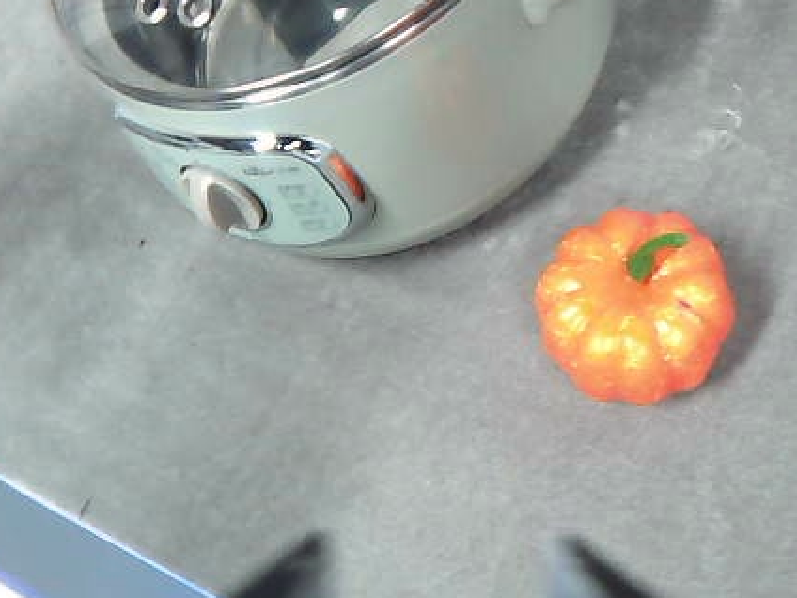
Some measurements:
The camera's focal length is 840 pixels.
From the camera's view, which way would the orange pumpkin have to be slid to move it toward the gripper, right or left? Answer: left
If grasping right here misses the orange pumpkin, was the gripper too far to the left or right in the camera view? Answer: left
